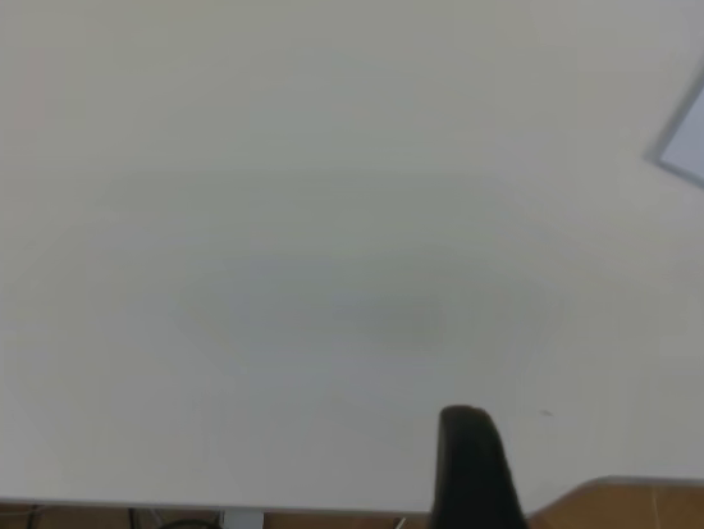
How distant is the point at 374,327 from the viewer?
495 millimetres

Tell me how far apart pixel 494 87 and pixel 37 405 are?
1.232 ft

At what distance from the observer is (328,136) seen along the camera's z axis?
0.557m

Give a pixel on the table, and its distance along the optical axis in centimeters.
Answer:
[242, 222], 52.8 centimeters

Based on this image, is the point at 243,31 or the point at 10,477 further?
the point at 243,31

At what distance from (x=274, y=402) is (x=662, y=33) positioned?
0.390 m

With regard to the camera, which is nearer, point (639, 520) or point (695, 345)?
point (695, 345)

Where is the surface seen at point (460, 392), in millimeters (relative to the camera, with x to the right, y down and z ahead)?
(66, 78, 476)

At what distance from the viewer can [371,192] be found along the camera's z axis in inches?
21.13

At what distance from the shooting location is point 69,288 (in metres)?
0.509

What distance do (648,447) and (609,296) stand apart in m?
0.096

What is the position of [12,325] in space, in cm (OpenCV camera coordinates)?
(-21.6, 3.9, 49.8)

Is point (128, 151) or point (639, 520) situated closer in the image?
point (128, 151)

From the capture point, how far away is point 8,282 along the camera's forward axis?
511 mm

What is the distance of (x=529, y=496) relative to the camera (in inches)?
17.69

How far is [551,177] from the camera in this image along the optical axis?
539 millimetres

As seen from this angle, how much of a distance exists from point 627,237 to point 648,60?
5.75 inches

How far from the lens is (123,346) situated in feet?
1.612
